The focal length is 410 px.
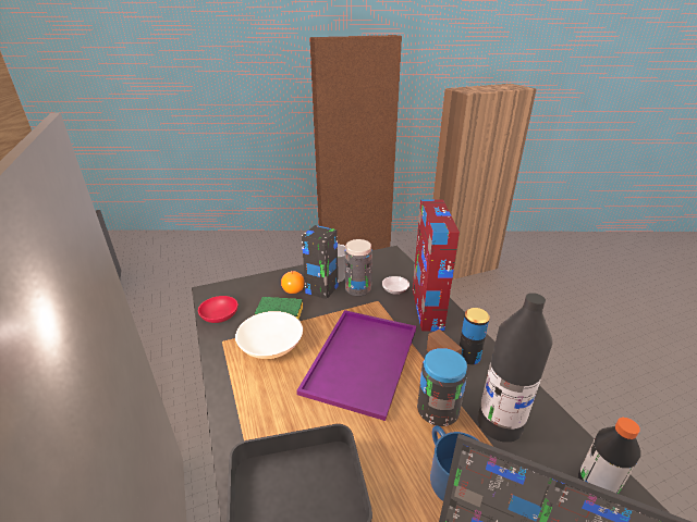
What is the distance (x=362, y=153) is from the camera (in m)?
2.389

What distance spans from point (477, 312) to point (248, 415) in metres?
0.538

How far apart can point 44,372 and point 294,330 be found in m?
0.548

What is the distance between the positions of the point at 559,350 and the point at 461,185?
1005mm

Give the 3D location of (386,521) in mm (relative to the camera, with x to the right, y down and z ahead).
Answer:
(61, 425, 673)

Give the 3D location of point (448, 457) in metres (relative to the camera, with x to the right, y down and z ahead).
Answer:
(0.183, 0.362, 0.762)

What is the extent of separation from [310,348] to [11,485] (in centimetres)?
63.3

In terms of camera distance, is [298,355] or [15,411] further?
[298,355]

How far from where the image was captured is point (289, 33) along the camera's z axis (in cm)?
255.0

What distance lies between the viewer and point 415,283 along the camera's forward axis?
1.169 m

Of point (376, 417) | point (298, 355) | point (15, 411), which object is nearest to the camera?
point (15, 411)

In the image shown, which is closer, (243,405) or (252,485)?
(252,485)

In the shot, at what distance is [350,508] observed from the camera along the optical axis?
68.8cm

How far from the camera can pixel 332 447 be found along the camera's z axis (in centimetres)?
78.4

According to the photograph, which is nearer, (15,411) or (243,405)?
(15,411)

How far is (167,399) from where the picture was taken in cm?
185.0

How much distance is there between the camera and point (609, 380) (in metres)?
1.934

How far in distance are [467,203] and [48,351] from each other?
2160 millimetres

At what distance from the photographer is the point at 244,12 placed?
2.497m

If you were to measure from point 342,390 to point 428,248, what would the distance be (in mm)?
379

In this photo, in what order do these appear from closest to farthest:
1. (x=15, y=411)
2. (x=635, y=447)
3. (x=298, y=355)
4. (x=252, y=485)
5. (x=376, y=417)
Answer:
(x=15, y=411) → (x=635, y=447) → (x=252, y=485) → (x=376, y=417) → (x=298, y=355)

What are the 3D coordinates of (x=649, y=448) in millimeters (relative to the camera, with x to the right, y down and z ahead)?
(1188, 741, 1632)

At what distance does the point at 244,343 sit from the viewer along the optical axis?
1.008 m
